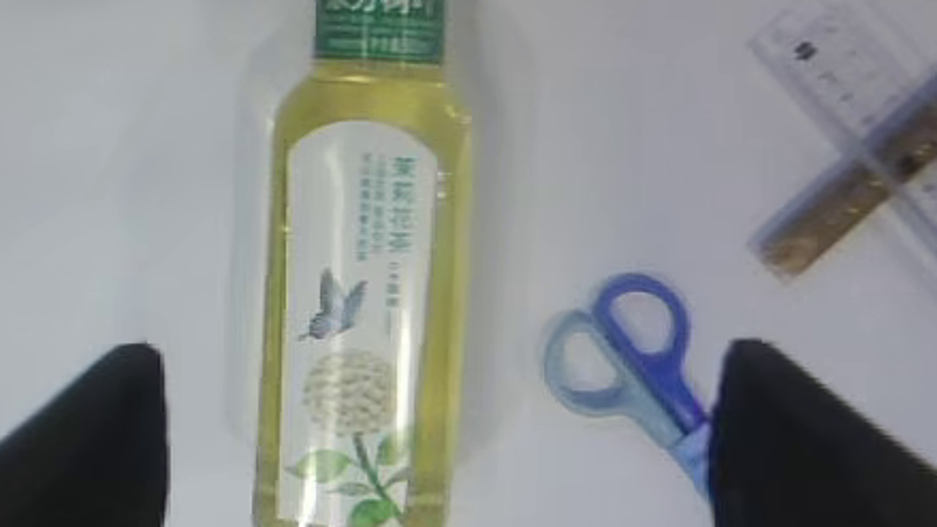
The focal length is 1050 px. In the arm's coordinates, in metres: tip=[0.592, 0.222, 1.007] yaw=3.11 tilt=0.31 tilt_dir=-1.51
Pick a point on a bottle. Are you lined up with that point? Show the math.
Bottle: at (363, 220)
Where the gripper would land: (452, 209)
Offset right in the picture: about -0.025 m
Offset up in the picture: about -0.003 m
Picture right, in the arm's axes = (cos(yaw), sin(yaw)) = (cos(3.11), sin(3.11)) = (-1.000, 0.032)
Picture up, in the arm's axes = (-sin(yaw), cos(yaw)) = (-0.032, -1.000)
Move = offset right * picture right + offset up * picture up = -0.025 * (-1.000, 0.032) + (-0.003) * (-0.032, -1.000) = (0.025, 0.002) m
Target = tip + move = (0.592, 0.222) + (0.025, 0.002) = (0.617, 0.224) m
Distance to move = sqrt(0.025^2 + 0.002^2) = 0.025 m
Lined up (within 0.02 m)? 0.025 >= 0.02, so no
